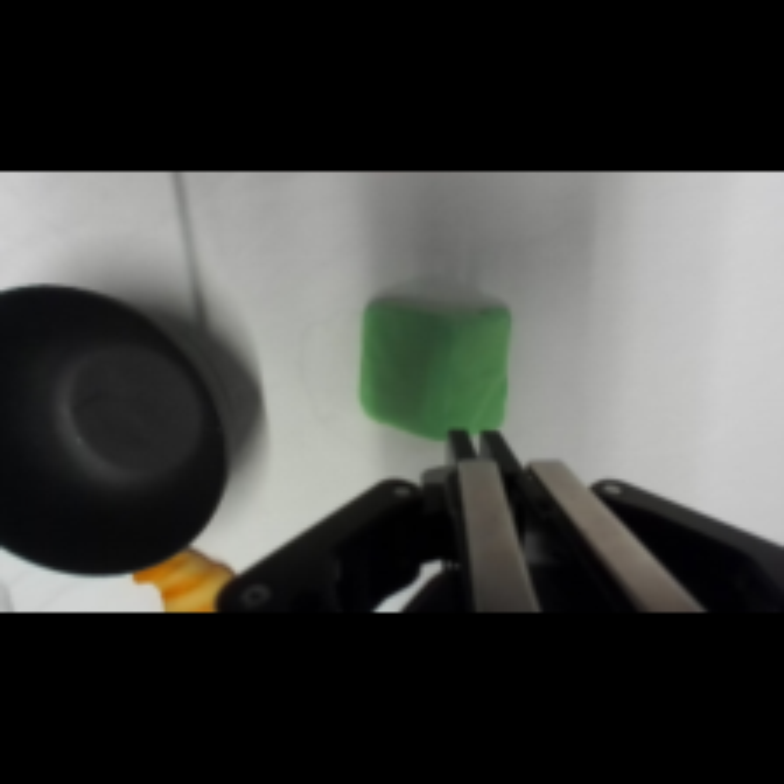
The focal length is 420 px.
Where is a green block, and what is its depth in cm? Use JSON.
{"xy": [435, 362], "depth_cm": 24.8}
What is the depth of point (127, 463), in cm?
30.3
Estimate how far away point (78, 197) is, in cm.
26.6
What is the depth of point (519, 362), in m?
0.289
